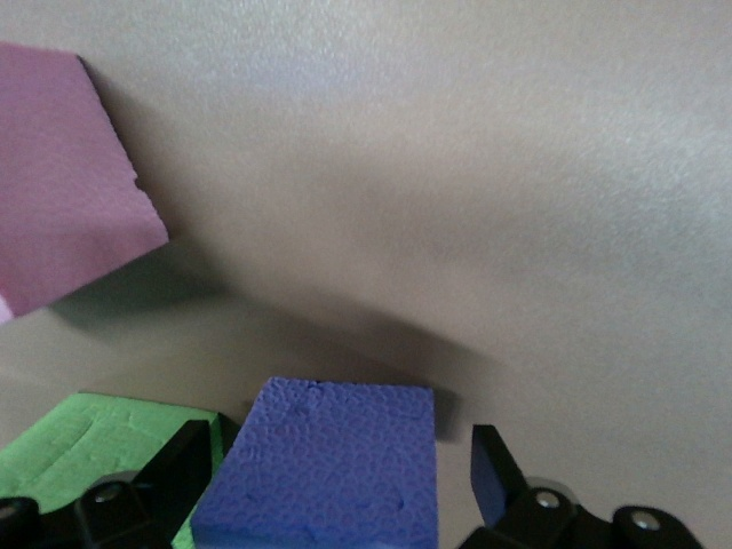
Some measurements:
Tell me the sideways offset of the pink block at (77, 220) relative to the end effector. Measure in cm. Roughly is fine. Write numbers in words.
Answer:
left by six centimetres
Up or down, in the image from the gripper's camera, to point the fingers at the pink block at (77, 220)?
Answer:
up
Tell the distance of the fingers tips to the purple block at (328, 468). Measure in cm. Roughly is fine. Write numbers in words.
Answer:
five centimetres
